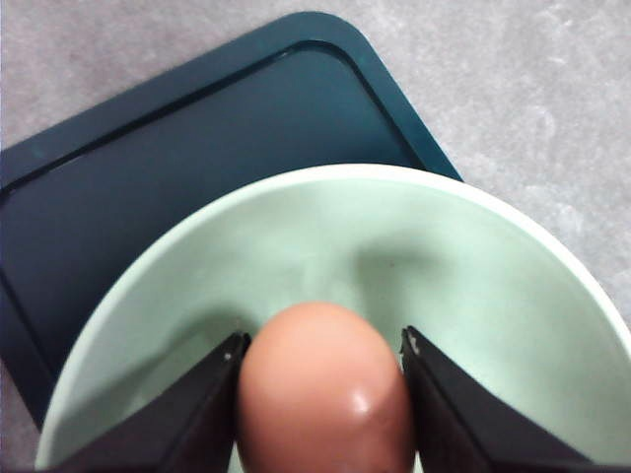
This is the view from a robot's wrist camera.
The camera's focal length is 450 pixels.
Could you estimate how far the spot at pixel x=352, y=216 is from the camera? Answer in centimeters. 11.7 centimeters
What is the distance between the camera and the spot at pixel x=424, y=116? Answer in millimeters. 177 millimeters
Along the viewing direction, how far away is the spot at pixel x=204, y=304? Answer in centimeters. 12.0 centimeters
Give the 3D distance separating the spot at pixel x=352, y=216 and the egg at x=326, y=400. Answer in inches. 1.8 inches
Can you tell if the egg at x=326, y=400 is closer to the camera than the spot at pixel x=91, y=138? yes
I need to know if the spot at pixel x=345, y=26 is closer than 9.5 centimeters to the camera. no
